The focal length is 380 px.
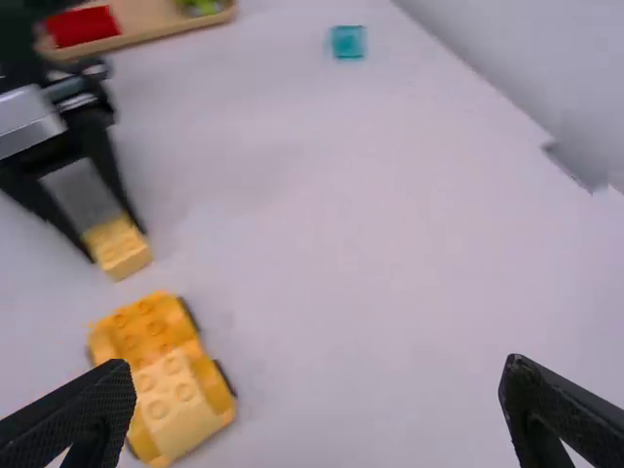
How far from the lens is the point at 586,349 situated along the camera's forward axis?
28.2 cm

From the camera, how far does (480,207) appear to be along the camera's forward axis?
340 millimetres

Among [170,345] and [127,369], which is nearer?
[127,369]

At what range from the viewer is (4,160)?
211 millimetres

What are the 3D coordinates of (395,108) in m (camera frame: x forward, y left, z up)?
(0.394, -0.085, 0.134)

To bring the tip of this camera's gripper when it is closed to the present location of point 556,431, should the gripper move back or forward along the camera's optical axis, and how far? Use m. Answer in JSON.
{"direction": "back", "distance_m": 0.022}

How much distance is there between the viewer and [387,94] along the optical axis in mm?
404

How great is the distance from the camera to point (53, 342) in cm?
24.2

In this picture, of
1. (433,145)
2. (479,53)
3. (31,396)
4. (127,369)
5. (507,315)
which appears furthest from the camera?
(479,53)

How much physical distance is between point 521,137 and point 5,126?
0.42 metres

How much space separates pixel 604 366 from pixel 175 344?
30.1cm

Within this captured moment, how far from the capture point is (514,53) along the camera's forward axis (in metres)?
0.42

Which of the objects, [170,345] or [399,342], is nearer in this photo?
[170,345]

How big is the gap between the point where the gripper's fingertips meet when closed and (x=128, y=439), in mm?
161

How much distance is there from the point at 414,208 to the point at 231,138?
0.573ft

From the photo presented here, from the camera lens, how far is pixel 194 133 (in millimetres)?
345

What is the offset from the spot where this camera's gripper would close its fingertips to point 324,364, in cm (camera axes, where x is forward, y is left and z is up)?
(16.0, -0.7, -4.9)

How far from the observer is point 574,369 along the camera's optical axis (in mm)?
273

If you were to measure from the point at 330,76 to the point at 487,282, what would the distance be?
26.2 cm

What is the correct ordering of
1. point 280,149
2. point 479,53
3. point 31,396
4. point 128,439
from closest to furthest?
point 128,439
point 31,396
point 280,149
point 479,53

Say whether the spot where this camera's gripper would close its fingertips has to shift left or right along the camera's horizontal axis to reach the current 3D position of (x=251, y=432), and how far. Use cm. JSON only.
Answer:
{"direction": "left", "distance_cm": 3.8}

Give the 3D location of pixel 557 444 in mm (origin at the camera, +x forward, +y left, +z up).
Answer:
(80, -51, -43)

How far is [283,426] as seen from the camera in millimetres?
233

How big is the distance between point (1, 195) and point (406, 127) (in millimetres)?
353

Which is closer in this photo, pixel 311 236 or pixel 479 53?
pixel 311 236

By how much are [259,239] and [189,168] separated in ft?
0.30

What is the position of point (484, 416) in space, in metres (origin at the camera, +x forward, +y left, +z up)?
(0.249, -0.112, -0.117)
